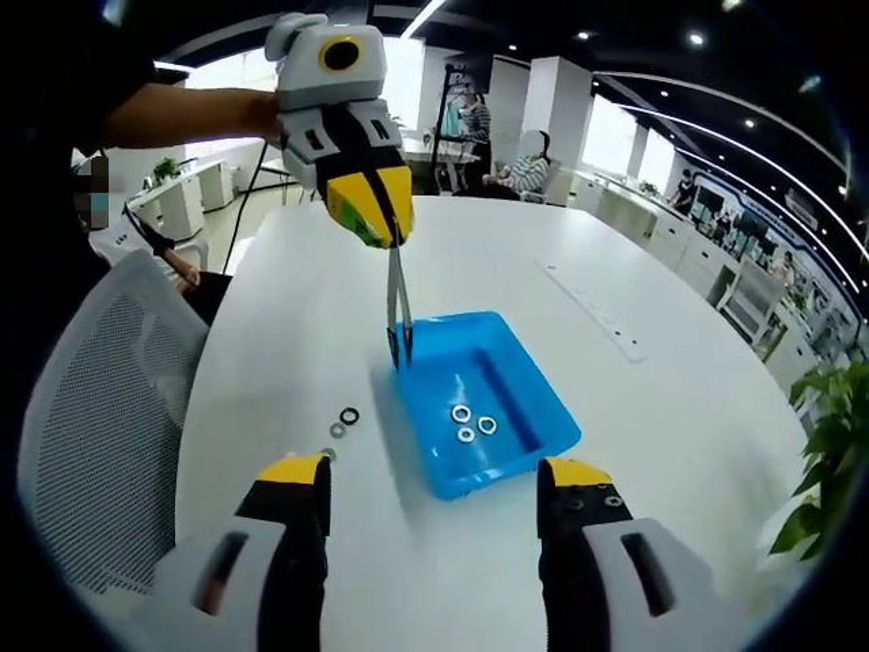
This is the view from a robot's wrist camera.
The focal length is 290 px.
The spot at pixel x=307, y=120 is 23.7 centimetres above the table.
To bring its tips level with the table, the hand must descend 10.3 centimetres.
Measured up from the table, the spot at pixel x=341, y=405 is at 0.0 centimetres.
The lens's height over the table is 23.1 centimetres.
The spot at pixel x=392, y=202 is 18.8 centimetres above the table.
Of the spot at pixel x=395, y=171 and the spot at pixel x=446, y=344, the spot at pixel x=395, y=171 is higher.
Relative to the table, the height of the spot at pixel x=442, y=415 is 0.0 centimetres.
